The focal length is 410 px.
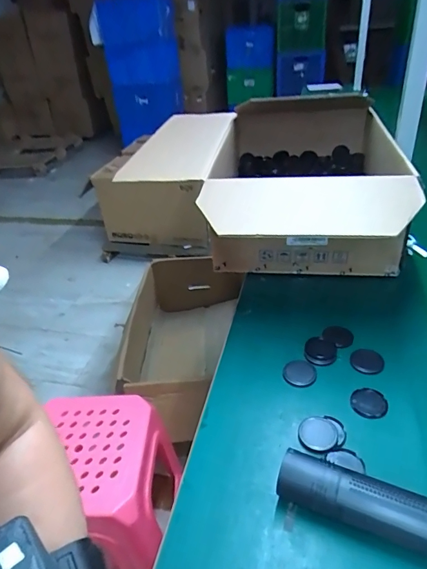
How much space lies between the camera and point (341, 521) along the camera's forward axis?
447 mm

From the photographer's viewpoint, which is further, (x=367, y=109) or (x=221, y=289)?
(x=221, y=289)

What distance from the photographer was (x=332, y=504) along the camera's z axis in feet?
1.456

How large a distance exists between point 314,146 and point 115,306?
127.8cm

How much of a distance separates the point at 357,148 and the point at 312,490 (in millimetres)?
1039

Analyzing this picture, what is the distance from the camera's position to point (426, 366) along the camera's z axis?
2.026 ft

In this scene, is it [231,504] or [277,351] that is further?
[277,351]

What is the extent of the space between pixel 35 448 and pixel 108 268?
2.199 meters

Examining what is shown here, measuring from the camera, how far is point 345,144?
118.0 cm

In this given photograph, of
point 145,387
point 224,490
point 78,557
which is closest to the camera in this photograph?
point 78,557

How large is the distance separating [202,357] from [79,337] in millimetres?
719

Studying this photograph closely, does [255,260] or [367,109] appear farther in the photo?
[367,109]

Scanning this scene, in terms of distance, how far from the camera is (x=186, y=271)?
1.710m

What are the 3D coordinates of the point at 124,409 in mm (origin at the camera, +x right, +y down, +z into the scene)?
(-209, 296, 955)

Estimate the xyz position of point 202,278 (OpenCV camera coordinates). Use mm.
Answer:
(-44, -26, 1694)

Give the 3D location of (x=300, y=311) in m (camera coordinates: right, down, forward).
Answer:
(0.166, 0.053, 0.777)

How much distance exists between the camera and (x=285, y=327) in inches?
28.88

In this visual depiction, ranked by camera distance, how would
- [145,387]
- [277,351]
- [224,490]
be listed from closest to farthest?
[224,490] < [277,351] < [145,387]

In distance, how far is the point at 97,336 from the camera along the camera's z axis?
6.276ft

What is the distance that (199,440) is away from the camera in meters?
0.566

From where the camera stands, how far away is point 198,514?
1.573 feet

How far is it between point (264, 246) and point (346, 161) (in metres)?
0.574

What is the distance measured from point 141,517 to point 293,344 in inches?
18.57
